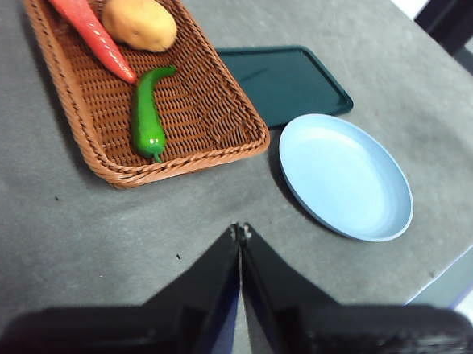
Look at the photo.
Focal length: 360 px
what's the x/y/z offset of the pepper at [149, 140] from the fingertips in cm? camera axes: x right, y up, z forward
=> (-9.0, 4.8, 23.0)
